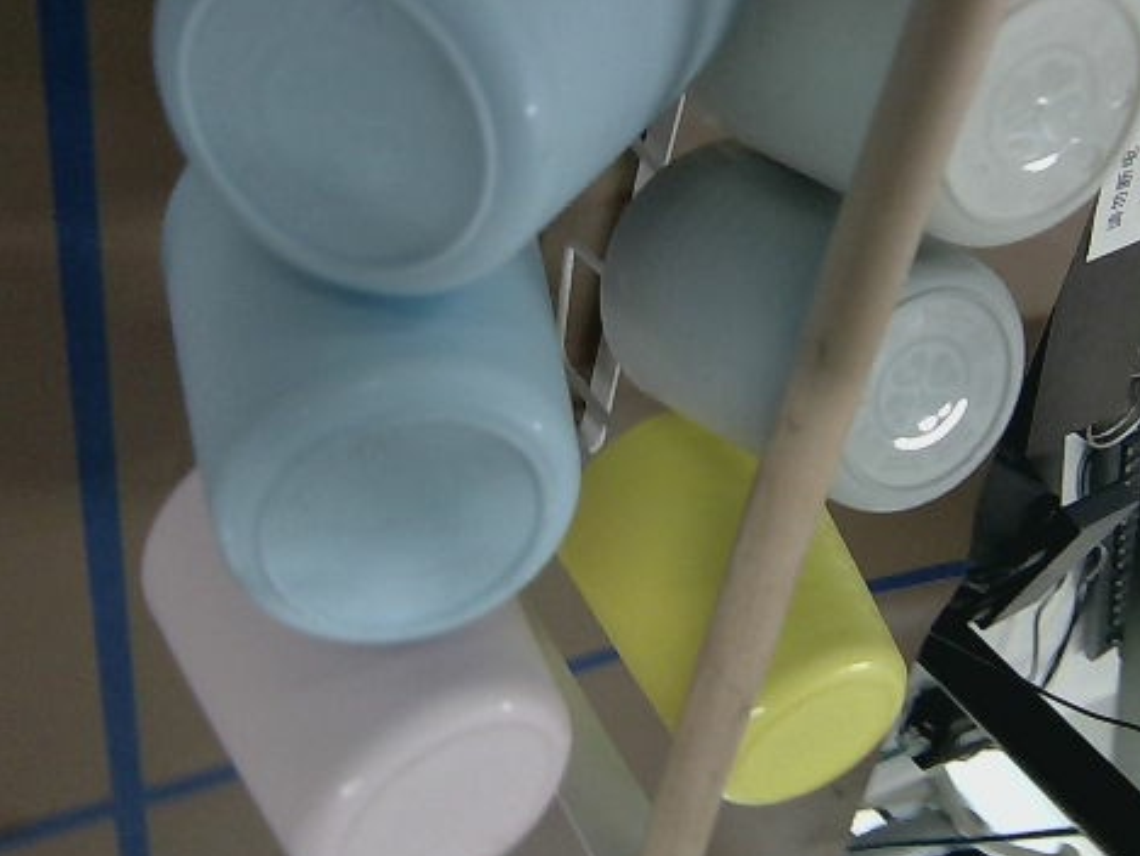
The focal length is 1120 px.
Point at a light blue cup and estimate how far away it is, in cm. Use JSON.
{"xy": [385, 443], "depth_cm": 16.4}
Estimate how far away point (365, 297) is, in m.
0.164
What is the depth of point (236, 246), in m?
0.169
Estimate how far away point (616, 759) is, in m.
0.279
